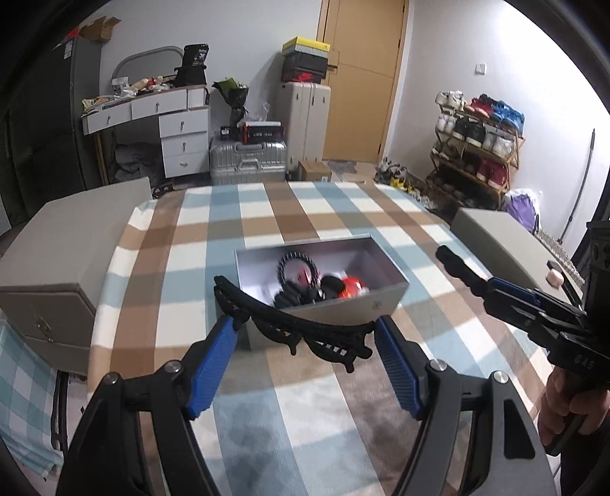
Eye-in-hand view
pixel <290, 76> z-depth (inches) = 51.5
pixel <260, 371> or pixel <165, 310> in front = pixel <260, 371>
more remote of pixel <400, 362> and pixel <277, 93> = pixel <277, 93>
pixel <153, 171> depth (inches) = 55.2
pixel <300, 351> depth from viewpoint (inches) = 9.5
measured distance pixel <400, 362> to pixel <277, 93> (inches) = 79.9
